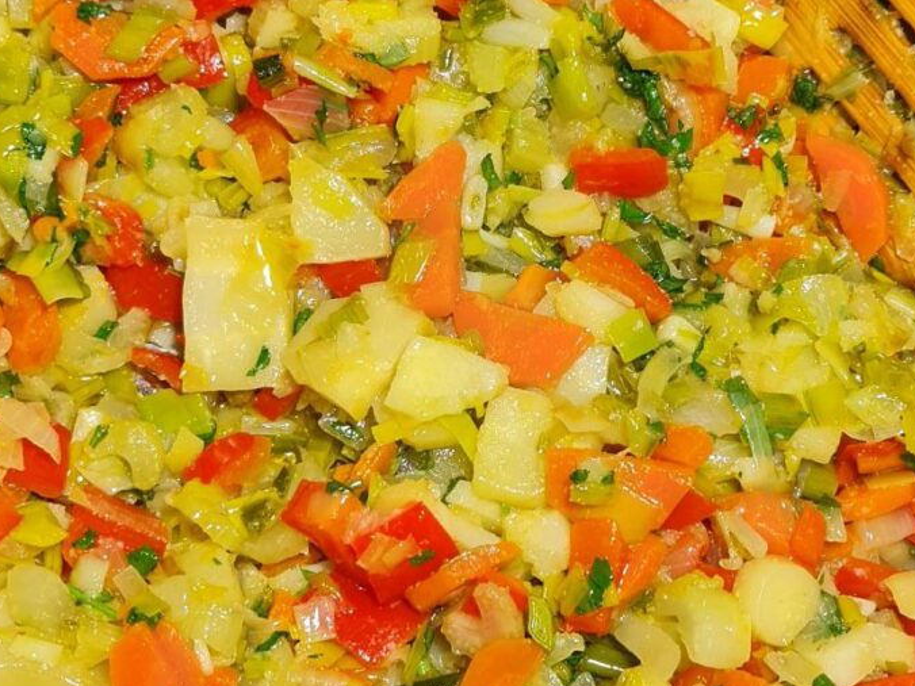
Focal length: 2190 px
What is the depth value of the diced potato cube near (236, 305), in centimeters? 40.8 centimeters.
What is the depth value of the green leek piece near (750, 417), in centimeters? 41.9 centimeters.
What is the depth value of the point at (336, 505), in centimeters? 40.3 centimeters.
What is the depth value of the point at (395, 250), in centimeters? 41.8 centimeters.
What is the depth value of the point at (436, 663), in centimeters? 40.7 centimeters.
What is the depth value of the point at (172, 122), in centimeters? 42.2 centimeters.
